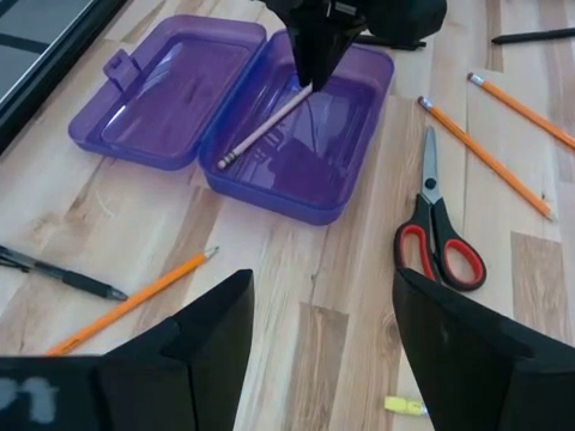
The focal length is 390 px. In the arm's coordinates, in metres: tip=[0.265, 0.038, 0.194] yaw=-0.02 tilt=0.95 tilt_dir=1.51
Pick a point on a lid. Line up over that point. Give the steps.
Lid: at (141, 121)
Where the gripper would land: (290, 404)
Error right in the picture ≈ -0.157 m
Error up in the picture ≈ 0.264 m
Picture right, in the arm's axes = (cos(yaw), sin(yaw)) = (cos(-0.02), sin(-0.02)) = (1.000, -0.020)
Picture up, in the arm's axes = (-sin(yaw), cos(yaw)) = (0.020, 1.000)
Move = error right · picture right + error up · picture up = -0.157 · (1.000, -0.020) + 0.264 · (0.020, 1.000) = (-0.152, 0.267) m
Target = tip + move = (0.265, 0.038) + (-0.152, 0.267) = (0.113, 0.305) m
Length of the move = √((-0.152)² + 0.267²) = 0.307 m
Already lined up (within 0.02 m)? 0.307 ≥ 0.02, so no
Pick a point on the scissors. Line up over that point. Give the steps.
Scissors: at (429, 222)
Where the gripper would land: (290, 404)
Error right in the picture ≈ 0.123 m
Error up in the picture ≈ 0.148 m
Picture right, in the arm's axes = (cos(yaw), sin(yaw)) = (cos(-0.02), sin(-0.02)) = (1.000, -0.020)
Picture up, in the arm's axes = (-sin(yaw), cos(yaw)) = (0.020, 1.000)
Move = error right · picture right + error up · picture up = 0.123 · (1.000, -0.020) + 0.148 · (0.020, 1.000) = (0.126, 0.146) m
Target = tip + move = (0.265, 0.038) + (0.126, 0.146) = (0.391, 0.184) m
Length of the move = √(0.126² + 0.146²) = 0.193 m
Already lined up (within 0.02 m)? 0.193 ≥ 0.02, so no
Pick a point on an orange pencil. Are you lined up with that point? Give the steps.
Orange pencil: at (440, 115)
Where the gripper would land: (290, 404)
Error right in the picture ≈ 0.159 m
Error up in the picture ≈ 0.283 m
Picture right, in the arm's axes = (cos(yaw), sin(yaw)) = (cos(-0.02), sin(-0.02)) = (1.000, -0.020)
Picture up, in the arm's axes = (-sin(yaw), cos(yaw)) = (0.020, 1.000)
Move = error right · picture right + error up · picture up = 0.159 · (1.000, -0.020) + 0.283 · (0.020, 1.000) = (0.165, 0.280) m
Target = tip + move = (0.265, 0.038) + (0.165, 0.280) = (0.430, 0.318) m
Length of the move = √(0.165² + 0.280²) = 0.325 m
Lined up (within 0.02 m)? 0.325 ≥ 0.02, so no
